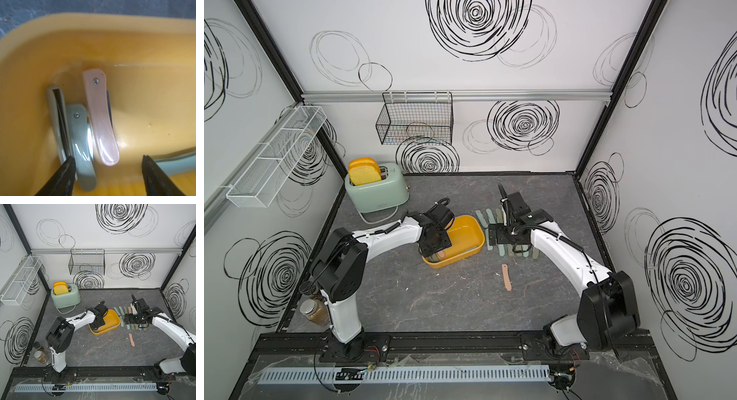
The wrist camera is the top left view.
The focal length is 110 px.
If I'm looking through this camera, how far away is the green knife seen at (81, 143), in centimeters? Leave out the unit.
11.7
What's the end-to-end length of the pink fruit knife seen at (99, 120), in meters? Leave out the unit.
0.097
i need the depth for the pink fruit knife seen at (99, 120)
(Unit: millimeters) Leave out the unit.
113
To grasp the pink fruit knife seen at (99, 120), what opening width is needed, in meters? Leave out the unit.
0.019
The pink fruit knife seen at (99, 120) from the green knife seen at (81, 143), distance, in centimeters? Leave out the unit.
3.0
